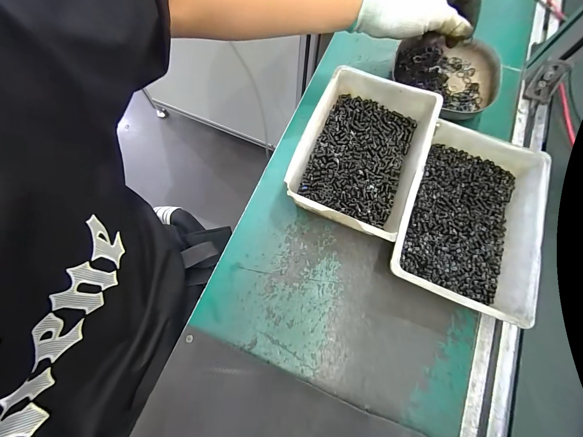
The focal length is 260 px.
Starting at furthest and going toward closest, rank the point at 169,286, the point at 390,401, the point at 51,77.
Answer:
the point at 169,286, the point at 390,401, the point at 51,77

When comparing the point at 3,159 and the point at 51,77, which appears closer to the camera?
the point at 3,159

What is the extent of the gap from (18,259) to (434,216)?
36.8 centimetres

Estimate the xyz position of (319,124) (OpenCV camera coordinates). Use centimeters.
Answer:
(3.6, -12.0, 33.9)

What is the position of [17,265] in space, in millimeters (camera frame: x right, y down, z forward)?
(-168, 29, 162)

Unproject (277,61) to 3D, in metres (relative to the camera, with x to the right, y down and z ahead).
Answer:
(-0.040, -0.459, 0.769)

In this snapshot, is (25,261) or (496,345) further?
(496,345)

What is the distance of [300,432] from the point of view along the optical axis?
26.0 centimetres

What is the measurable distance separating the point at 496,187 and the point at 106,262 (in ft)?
1.437

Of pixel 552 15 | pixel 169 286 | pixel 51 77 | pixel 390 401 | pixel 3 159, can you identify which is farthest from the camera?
pixel 552 15

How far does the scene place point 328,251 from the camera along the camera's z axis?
321 millimetres

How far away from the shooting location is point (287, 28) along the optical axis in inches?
12.47

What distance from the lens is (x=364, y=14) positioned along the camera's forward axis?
0.998 ft

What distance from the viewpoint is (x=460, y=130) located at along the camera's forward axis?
1.056 feet

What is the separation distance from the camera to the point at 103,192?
246 mm

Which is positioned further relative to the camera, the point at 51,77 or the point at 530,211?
the point at 530,211

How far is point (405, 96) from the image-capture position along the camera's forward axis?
1.121 ft

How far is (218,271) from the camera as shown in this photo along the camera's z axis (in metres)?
0.312

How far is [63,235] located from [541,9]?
739 millimetres

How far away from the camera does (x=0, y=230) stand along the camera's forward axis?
15.5cm

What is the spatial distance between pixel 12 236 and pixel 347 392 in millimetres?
307

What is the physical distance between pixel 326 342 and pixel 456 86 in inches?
16.14

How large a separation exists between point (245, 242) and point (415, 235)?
0.655ft
